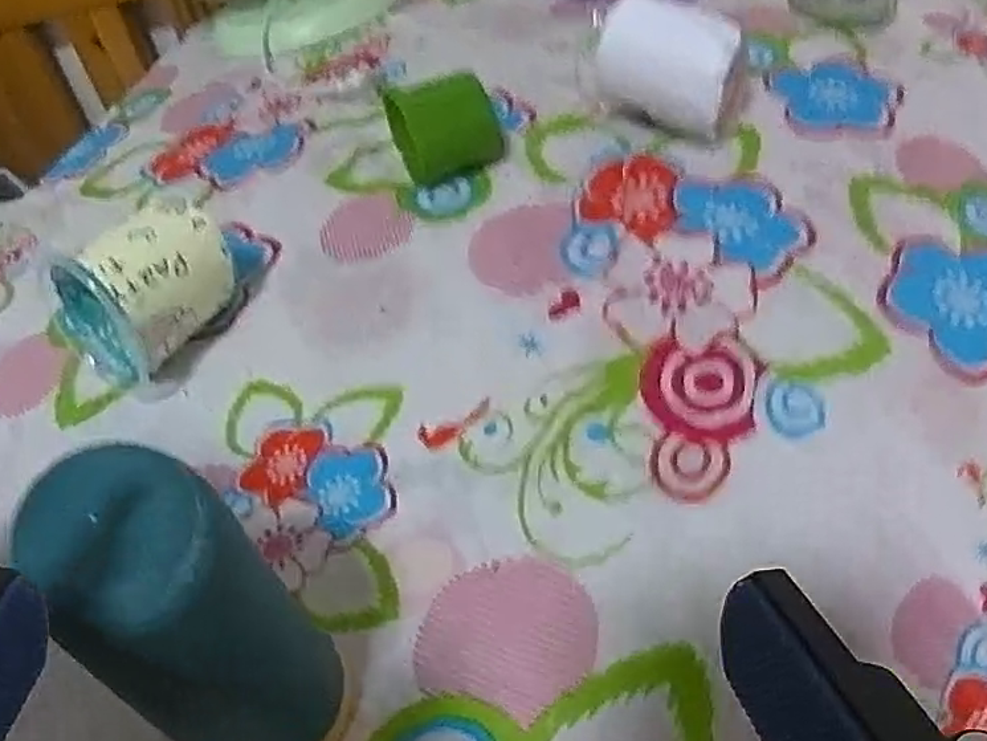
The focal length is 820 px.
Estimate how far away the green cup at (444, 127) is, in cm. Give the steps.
Real span ≈ 5.0 cm
Edges: (427, 80), (461, 172)
Span in the image = √((461 - 427)² + (172 - 80)²) = 98 px
Distance = focal length · real span / span in the image = 820 · 5.0 / 98 = 41.8 cm
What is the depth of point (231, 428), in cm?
33.9
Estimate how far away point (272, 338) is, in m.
0.37
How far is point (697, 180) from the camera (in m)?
0.37
